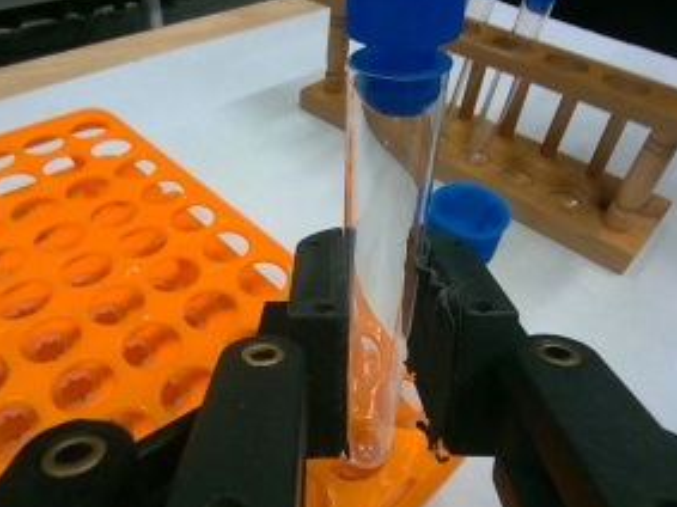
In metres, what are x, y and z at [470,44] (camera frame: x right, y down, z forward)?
(0.069, -0.110, 0.273)

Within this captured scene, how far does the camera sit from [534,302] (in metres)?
0.257

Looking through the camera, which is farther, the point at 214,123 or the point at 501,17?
the point at 501,17

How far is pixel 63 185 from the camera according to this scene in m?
0.220

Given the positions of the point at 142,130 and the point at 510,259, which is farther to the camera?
the point at 142,130

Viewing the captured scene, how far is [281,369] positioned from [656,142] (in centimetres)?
24.5

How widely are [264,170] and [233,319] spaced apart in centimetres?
16.4

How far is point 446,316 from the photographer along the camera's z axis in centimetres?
7.7

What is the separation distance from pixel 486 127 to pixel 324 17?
0.259 m

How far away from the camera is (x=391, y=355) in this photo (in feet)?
0.283

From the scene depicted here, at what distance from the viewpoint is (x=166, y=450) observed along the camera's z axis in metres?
0.068

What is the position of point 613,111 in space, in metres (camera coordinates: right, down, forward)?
(0.128, -0.066, 0.243)

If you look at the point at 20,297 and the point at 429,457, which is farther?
the point at 20,297

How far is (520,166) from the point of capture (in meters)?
0.319

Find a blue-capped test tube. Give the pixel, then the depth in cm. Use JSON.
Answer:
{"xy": [386, 245], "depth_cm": 7.5}

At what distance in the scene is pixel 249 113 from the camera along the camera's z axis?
37.0cm

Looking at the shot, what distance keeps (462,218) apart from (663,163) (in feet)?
0.701

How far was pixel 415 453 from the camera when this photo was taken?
144 millimetres
